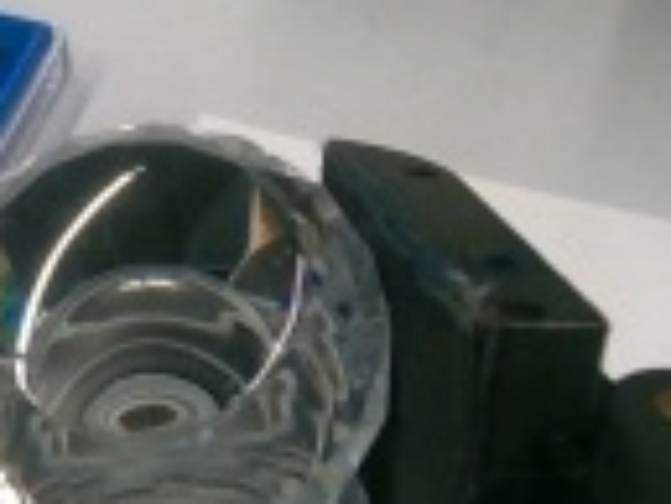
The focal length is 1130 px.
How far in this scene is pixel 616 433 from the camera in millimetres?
83

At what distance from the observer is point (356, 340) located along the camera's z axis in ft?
0.310

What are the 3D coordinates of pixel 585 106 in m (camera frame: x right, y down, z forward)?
(0.051, -0.031, 0.261)

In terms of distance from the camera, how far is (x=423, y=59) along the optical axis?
26.5cm

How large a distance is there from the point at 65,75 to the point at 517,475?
7.49 inches

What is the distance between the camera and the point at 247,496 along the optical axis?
89 millimetres

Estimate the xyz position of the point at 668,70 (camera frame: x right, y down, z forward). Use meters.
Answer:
(0.069, -0.039, 0.267)

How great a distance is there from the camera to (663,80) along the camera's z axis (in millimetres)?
266

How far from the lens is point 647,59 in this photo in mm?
269

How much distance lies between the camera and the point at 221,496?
0.290 feet

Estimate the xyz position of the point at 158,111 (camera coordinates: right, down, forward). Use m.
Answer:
(-0.040, -0.031, 0.253)

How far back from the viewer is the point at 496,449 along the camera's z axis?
0.281ft

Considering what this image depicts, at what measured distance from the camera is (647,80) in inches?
10.47
